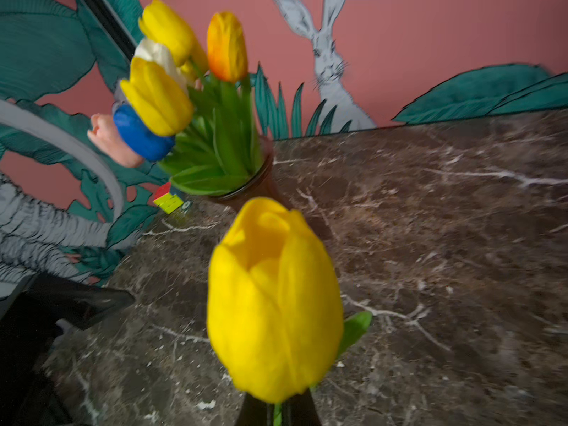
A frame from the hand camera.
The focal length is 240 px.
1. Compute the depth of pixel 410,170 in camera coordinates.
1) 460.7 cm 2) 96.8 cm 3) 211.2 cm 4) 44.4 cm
4)
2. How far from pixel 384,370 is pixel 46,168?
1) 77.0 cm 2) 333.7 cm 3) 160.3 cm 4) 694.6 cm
1)
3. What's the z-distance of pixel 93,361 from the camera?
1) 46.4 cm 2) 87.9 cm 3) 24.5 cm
1)
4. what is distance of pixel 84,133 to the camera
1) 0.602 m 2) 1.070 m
1)
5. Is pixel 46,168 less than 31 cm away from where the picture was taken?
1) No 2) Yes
1)
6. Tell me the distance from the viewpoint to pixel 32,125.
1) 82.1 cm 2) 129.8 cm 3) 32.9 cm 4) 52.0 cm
4)
